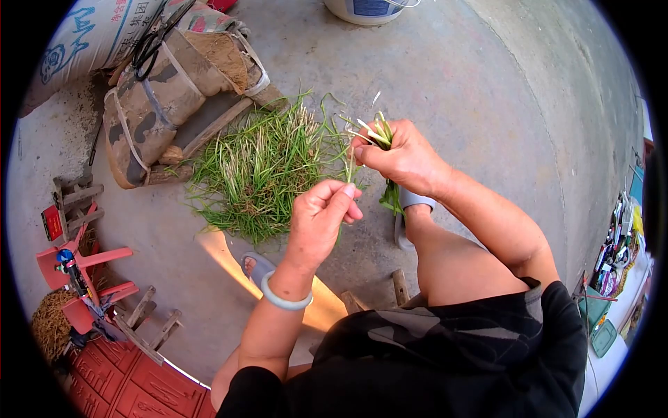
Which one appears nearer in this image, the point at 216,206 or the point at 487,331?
the point at 487,331

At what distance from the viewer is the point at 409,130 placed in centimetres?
20.8

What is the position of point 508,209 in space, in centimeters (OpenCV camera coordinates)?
(22.3, 0.7, 20.3)

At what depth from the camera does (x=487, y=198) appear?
0.686 feet

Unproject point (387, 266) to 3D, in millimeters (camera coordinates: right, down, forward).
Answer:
(173, 196, 634)

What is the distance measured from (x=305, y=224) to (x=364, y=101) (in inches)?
14.71

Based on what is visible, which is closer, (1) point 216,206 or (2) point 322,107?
(2) point 322,107

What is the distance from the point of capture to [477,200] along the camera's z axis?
210mm

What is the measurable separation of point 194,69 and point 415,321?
47.8 cm

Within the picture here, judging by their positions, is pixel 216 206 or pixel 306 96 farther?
pixel 216 206

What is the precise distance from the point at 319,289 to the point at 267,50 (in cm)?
73.2

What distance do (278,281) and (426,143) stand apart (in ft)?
0.790

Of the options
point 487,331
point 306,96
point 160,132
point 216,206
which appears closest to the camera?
point 487,331

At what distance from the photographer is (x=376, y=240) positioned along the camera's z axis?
605 mm

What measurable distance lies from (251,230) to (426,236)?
0.448 metres

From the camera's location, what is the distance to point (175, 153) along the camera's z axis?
1.325 feet

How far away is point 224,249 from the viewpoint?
25.19 inches

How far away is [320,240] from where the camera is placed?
242 millimetres

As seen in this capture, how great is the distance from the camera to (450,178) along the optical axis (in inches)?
8.31

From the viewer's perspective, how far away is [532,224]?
0.187 meters

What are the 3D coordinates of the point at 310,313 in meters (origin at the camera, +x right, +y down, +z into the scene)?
(-0.077, 0.399, 0.706)

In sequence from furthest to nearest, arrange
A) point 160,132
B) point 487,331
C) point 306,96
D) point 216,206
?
point 216,206, point 306,96, point 160,132, point 487,331

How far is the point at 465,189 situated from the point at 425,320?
5.93 inches
